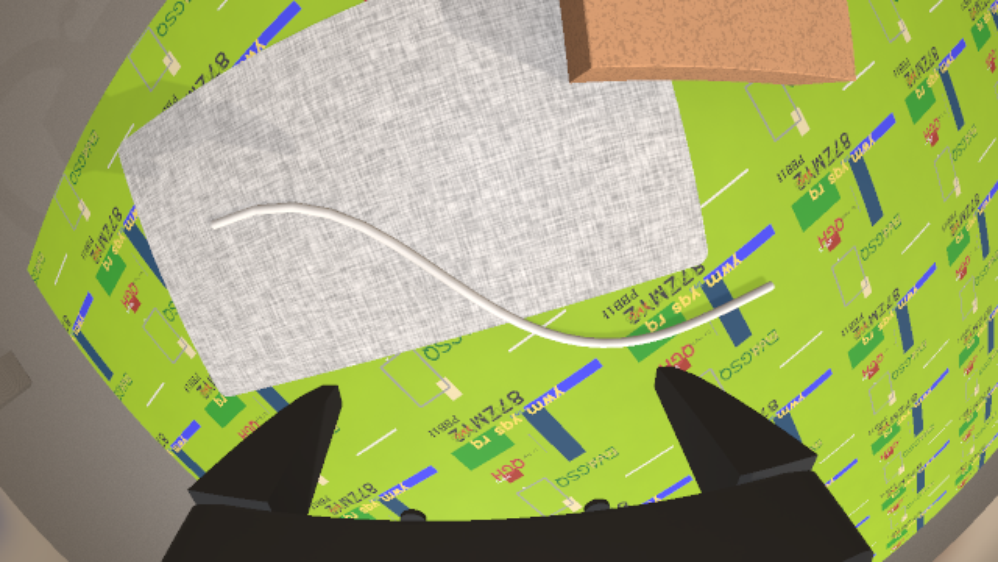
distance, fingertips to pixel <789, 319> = 290 millimeters
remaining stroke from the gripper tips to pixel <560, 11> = 166 millimeters
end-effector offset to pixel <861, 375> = right by 356 millimeters / down by 122 millimeters / forward by 147 millimeters
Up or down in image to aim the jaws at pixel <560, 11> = up
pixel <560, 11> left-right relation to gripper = right
